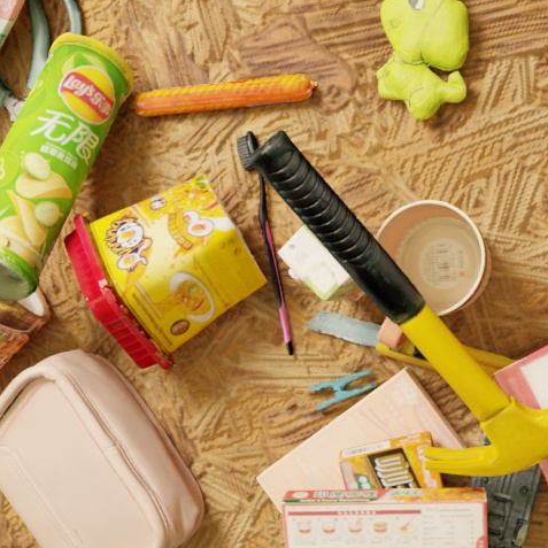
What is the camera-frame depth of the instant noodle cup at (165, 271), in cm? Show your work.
Edges: (82, 215), (166, 368)
Physical size across the view ≈ 13.9 cm
Apparent size = √((166 - 82)² + (368 - 215)²) = 175 px
Focal length ≈ 1050 px
Depth = focal length × physical size / apparent size = 1050 × 13.9 / 175 = 83.4 cm
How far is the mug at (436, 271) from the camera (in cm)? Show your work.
Edges: (402, 206), (402, 348)
Physical size across the view ≈ 10.8 cm
Apparent size = 348 - 206 = 142 px
Depth = focal length × physical size / apparent size = 1050 × 10.8 / 142 = 79.9 cm
